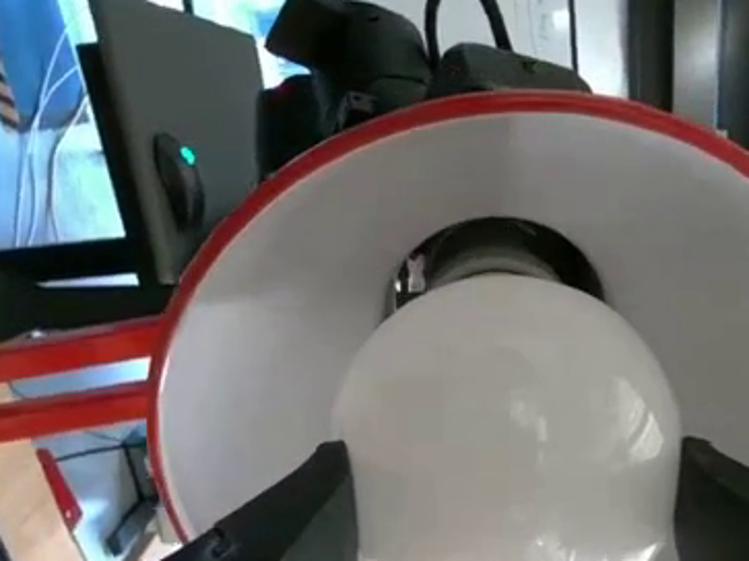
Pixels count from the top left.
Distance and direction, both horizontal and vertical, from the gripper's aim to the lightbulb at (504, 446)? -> Left by 0.4 centimeters, up by 1.1 centimeters
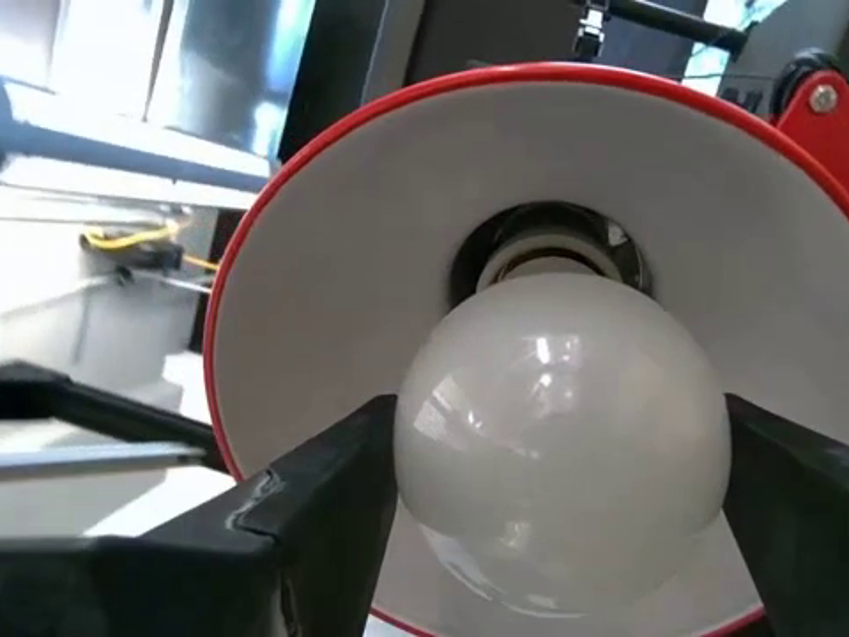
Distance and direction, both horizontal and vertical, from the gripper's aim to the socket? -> Left by 0.1 centimeters, up by 2.5 centimeters
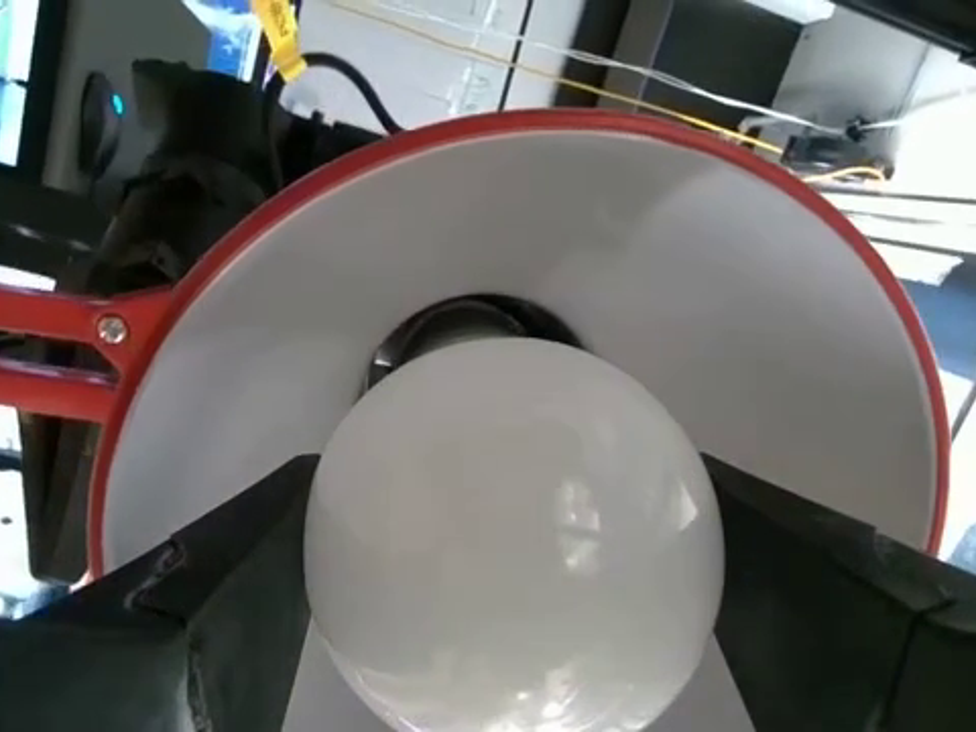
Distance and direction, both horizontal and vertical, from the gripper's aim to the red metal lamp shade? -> Left by 3.9 centimeters, up by 2.4 centimeters
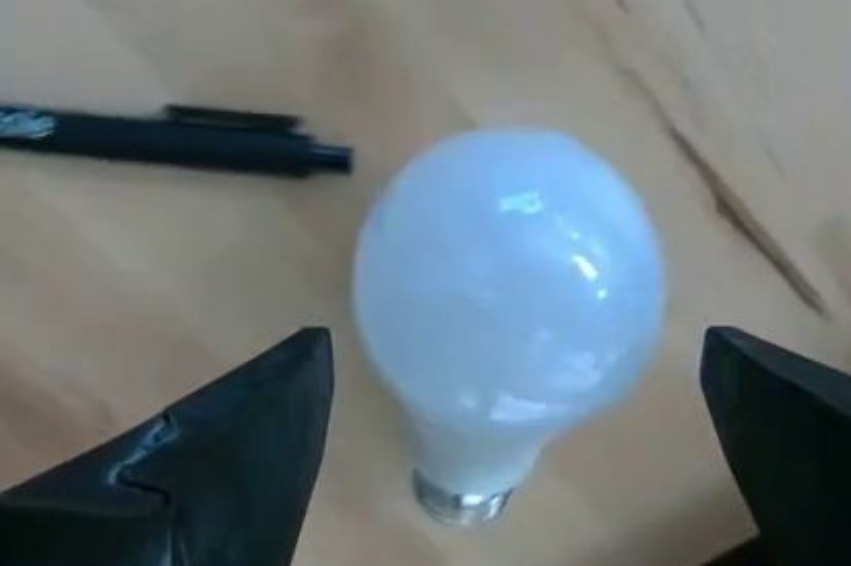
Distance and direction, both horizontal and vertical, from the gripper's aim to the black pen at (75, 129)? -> Left by 9.4 centimeters, up by 2.8 centimeters
